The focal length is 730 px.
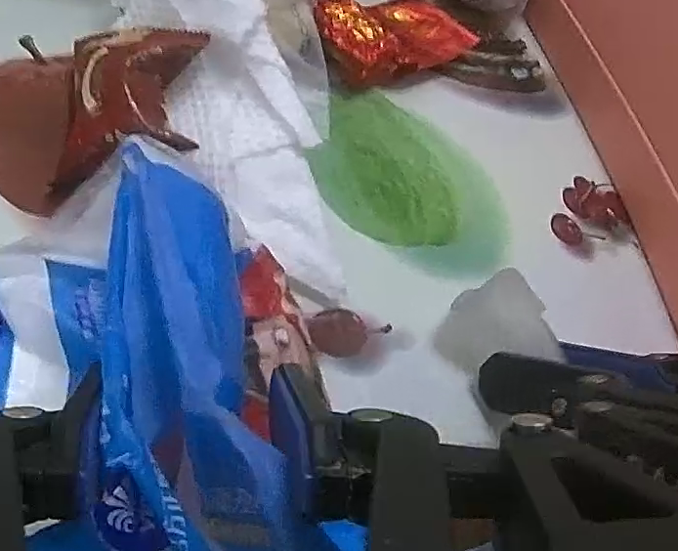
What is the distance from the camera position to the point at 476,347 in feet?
0.813

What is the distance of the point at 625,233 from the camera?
338mm

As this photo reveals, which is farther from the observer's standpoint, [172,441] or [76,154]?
[76,154]

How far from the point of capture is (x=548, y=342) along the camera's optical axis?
9.21 inches

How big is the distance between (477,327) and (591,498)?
15.8cm

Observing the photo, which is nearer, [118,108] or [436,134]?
[118,108]

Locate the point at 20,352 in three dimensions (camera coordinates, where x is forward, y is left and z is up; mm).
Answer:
(160, 74, -19)

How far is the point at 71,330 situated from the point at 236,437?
0.053 metres

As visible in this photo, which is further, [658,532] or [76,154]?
[76,154]

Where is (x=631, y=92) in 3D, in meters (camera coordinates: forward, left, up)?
(0.348, -0.154, 0.089)

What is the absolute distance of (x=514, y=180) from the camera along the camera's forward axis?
1.067ft

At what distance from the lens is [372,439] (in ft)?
0.366

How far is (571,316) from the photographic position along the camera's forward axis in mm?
287

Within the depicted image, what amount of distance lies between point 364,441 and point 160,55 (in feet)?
0.554

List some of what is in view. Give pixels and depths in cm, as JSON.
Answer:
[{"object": "dark red wrapper", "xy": [121, 97], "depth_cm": 22.4}, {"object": "crumpled blue plastic bag", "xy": [161, 281], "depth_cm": 15.7}, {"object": "white paper towel", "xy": [229, 57], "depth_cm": 25.0}]

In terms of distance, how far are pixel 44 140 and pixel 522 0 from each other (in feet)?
0.968

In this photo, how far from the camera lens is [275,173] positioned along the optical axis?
249mm

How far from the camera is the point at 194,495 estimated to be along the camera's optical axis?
0.133 metres
